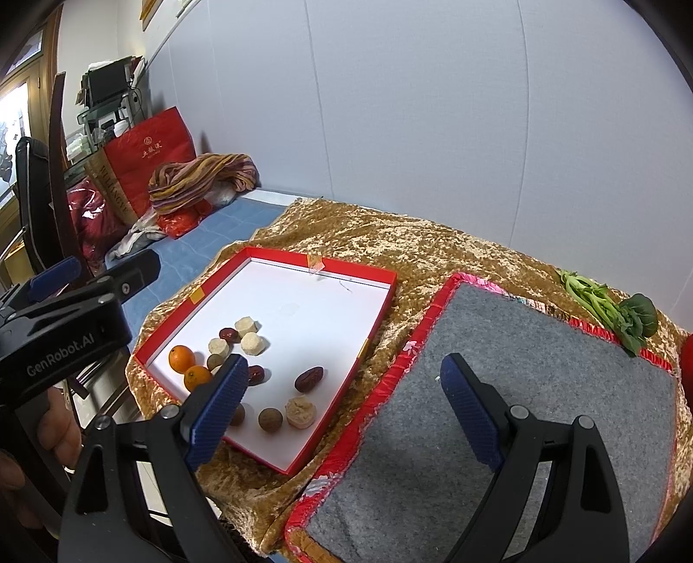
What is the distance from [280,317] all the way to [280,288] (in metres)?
0.06

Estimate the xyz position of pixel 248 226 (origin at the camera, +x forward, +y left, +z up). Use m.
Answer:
(0.541, 0.206, 0.131)

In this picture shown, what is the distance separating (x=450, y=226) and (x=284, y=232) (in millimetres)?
303

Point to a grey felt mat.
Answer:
(570, 375)

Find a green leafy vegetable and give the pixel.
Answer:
[615, 308]

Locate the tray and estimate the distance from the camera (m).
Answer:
(381, 277), 0.342 m

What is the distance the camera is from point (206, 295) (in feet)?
1.20

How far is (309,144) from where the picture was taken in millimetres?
521

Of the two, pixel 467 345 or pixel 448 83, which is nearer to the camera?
pixel 467 345

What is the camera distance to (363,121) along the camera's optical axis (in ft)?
1.36

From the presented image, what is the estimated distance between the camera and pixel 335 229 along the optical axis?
461 millimetres

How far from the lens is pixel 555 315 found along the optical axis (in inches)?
10.07

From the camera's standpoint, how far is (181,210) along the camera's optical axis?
1.905ft

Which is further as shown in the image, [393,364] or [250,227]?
[250,227]

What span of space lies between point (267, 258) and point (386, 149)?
0.28 metres

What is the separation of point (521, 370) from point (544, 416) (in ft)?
0.19

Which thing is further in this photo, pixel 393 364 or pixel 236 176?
pixel 236 176

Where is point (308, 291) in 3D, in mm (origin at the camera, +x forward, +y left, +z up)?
(358, 47, -5)

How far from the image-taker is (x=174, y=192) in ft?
1.78

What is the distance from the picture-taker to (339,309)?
326 mm
